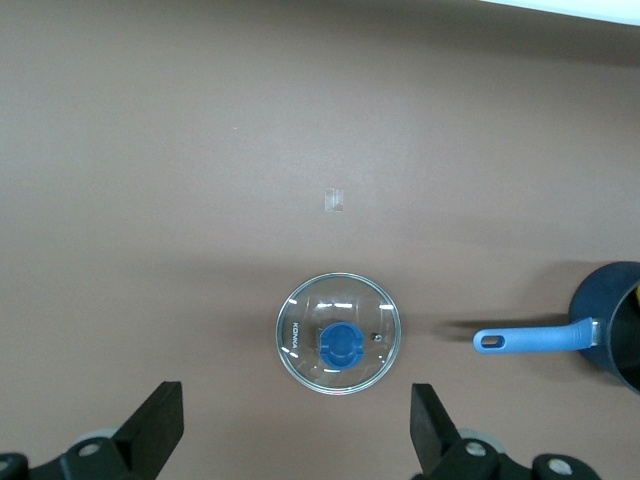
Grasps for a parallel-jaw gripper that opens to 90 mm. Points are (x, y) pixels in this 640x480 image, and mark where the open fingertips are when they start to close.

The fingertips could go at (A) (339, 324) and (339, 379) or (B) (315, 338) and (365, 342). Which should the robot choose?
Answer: B

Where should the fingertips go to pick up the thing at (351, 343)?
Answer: [[312, 345], [369, 332]]

